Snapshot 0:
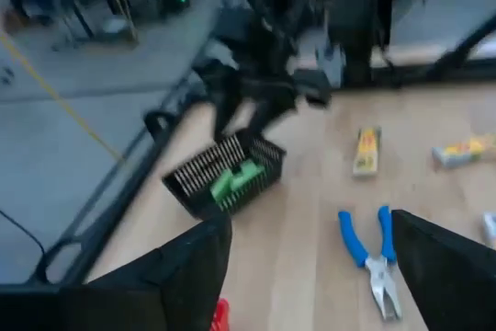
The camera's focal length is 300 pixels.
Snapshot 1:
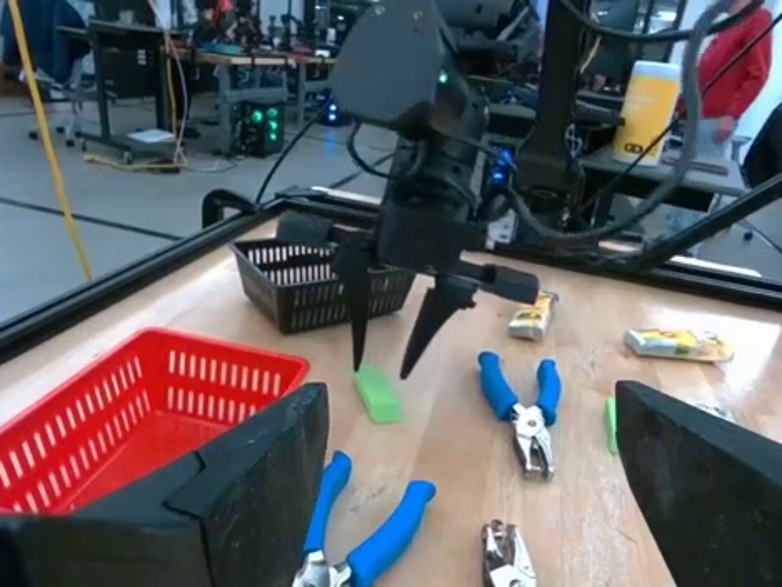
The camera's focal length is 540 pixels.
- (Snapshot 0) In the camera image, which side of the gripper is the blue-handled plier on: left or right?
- right
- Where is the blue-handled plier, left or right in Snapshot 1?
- right
